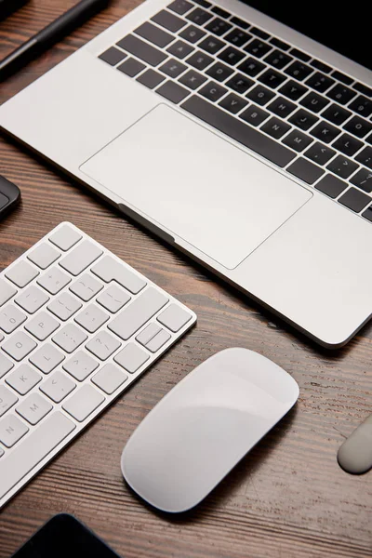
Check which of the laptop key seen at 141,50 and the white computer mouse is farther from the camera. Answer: the laptop key
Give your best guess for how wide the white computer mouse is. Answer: 5.6 centimetres
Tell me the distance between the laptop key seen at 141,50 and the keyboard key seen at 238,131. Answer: 10.3 centimetres
